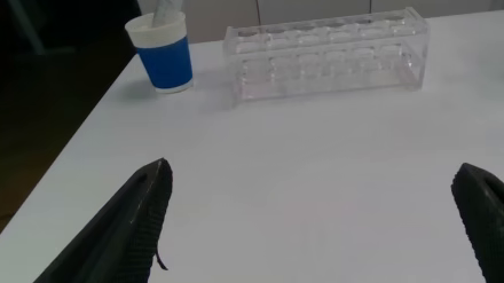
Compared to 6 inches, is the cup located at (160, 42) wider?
no
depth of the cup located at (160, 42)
around 18.4 inches
